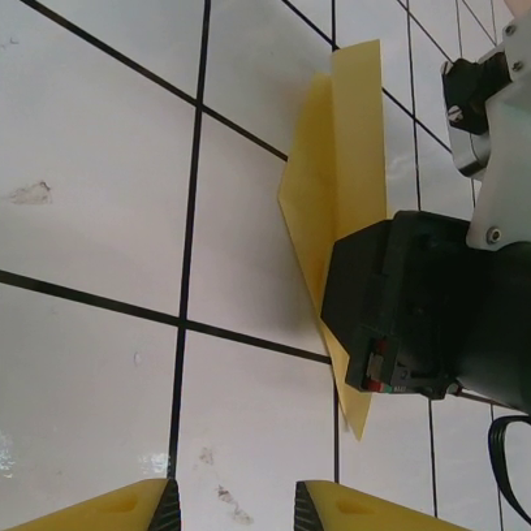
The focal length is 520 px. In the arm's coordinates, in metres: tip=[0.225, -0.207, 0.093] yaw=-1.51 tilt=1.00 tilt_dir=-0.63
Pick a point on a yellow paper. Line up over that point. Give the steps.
Yellow paper: at (332, 189)
Spot straight below the gripper: (35, 479)
Error right in the picture ≈ 0.153 m
Error up in the picture ≈ 0.149 m
Picture right, in the arm's axes = (cos(yaw), sin(yaw)) = (cos(-1.51), sin(-1.51)) = (0.061, -0.998)
Picture up, in the arm's axes = (-sin(yaw), cos(yaw)) = (0.998, 0.061)
Move = error right × picture right + error up × picture up = 0.153 × (0.061, -0.998) + 0.149 × (0.998, 0.061) = (0.158, -0.144) m
Goal = tip + move = (0.225, -0.207) + (0.158, -0.144) = (0.383, -0.351) m
Distance to move = √(0.158² + (-0.144)²) = 0.214 m
Already lined up (within 0.02 m)? 0.214 ≥ 0.02, so no
